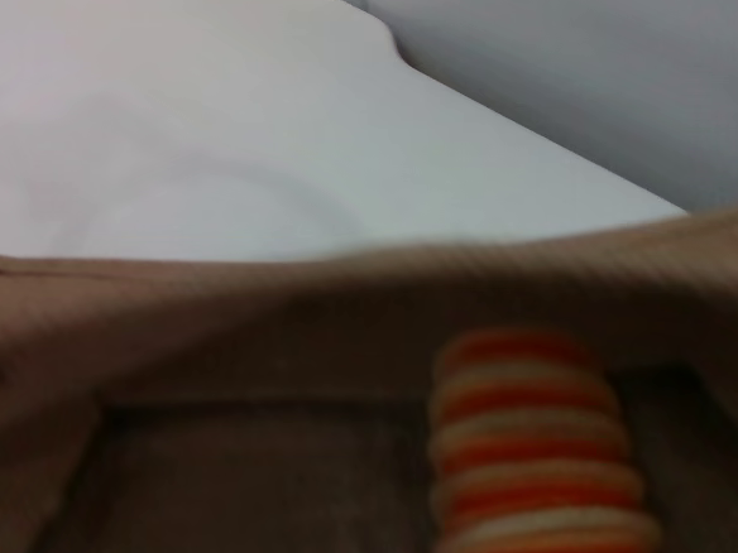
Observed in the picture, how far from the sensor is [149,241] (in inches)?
14.30

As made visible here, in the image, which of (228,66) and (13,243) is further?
(228,66)

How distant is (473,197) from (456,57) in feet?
0.475

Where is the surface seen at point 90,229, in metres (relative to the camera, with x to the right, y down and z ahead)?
(-0.135, -0.023, 0.373)

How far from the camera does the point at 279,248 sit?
35.2 centimetres

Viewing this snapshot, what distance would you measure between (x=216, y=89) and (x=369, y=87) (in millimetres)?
92

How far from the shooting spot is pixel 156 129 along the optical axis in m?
0.428

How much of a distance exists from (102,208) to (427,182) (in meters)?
0.162

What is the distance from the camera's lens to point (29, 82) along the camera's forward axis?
0.484 metres

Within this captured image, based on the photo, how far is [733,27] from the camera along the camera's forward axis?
32.4 centimetres

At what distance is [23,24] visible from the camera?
539 millimetres

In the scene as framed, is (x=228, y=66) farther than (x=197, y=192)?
Yes

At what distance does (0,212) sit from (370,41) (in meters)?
0.233

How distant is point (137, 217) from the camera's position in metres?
0.376

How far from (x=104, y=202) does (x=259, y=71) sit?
13.3cm

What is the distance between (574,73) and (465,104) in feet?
0.192

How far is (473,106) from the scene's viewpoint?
414 mm

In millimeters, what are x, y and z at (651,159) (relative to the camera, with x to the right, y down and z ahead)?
(144, -60, 394)

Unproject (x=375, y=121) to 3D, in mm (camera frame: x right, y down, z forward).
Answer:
(4, -83, 413)

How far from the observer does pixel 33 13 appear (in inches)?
21.62
